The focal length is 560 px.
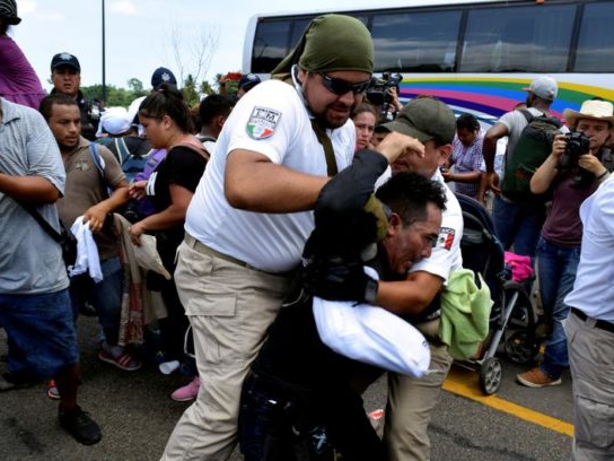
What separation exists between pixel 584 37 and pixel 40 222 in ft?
29.2

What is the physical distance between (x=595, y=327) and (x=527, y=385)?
5.66 feet

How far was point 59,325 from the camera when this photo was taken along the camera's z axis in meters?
2.59

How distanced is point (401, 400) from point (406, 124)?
3.61 ft

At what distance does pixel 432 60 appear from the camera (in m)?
10.3

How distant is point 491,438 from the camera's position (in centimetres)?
300

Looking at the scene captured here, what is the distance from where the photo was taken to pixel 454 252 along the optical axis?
6.54 feet

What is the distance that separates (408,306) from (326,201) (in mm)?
608

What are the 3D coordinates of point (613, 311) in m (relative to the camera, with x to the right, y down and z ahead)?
(1.11, 0.29, 2.03)

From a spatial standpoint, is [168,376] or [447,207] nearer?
[447,207]

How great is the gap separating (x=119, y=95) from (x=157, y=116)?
234 ft

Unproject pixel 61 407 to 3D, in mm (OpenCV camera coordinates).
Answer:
(-1254, 902, 2854)

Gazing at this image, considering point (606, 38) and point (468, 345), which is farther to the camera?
point (606, 38)

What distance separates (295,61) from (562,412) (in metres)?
2.68

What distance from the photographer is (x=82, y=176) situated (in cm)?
332

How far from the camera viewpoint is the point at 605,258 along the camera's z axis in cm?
203

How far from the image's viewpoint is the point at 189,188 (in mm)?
2816

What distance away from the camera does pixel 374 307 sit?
1.39 meters

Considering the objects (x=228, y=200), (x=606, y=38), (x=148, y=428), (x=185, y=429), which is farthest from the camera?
(x=606, y=38)

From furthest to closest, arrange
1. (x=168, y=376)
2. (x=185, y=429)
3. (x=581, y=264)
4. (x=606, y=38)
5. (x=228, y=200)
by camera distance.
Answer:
(x=606, y=38) > (x=168, y=376) > (x=581, y=264) > (x=185, y=429) > (x=228, y=200)

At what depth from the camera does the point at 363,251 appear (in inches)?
55.2

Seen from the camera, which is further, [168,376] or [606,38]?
[606,38]

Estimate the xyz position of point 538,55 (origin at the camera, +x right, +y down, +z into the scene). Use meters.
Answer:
(3.82, -2.87, 9.23)
